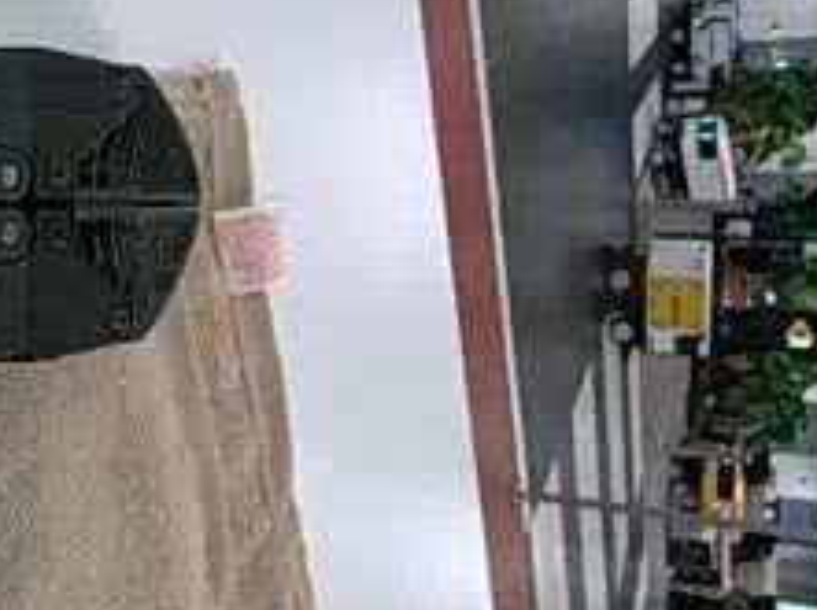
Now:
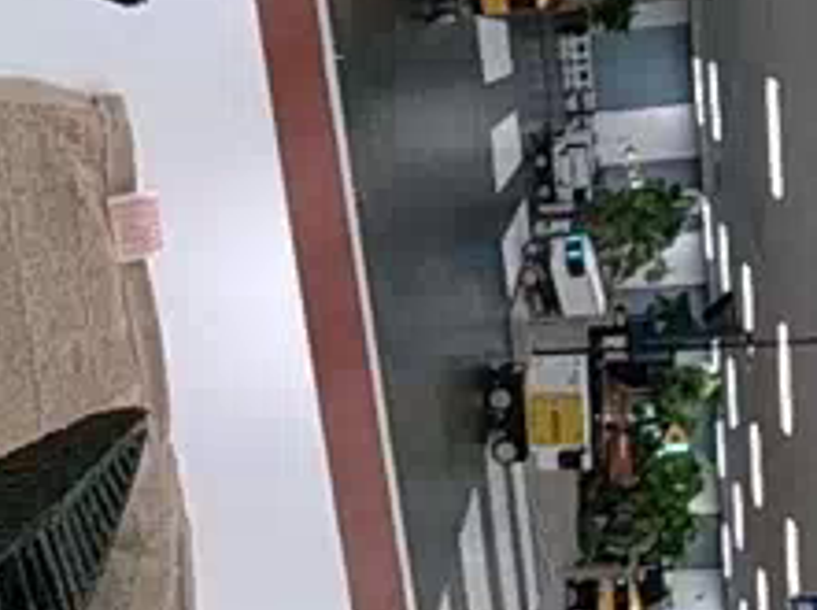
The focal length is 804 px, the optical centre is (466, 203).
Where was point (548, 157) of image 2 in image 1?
[687, 31]
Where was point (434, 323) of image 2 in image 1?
[559, 202]
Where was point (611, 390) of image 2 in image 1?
[732, 275]
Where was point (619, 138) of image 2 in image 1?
[763, 13]
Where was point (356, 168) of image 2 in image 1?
[488, 41]
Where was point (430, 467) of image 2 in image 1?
[546, 342]
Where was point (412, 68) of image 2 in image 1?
out of view
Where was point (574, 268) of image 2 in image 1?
[706, 150]
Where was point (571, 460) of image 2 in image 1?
[688, 345]
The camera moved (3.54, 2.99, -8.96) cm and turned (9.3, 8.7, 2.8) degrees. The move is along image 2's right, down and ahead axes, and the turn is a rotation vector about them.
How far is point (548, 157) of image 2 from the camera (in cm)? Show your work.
In image 1: (687, 31)
Lens distortion: small
With the camera's turn undone = (687, 31) rotated by (-9.3, -8.7, -2.8) degrees = (551, 160)
Shift in x = 551 - 548 = 3 px, too small to triangulate
Depth ~ 955.2 cm
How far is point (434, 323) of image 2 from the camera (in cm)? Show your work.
In image 1: (559, 202)
Lens distortion: small
With the camera's turn undone = (559, 202) rotated by (-9.3, -8.7, -2.8) degrees = (440, 332)
Shift in y = 332 - 323 = 9 px, too small to triangulate
Depth ~ 435.9 cm
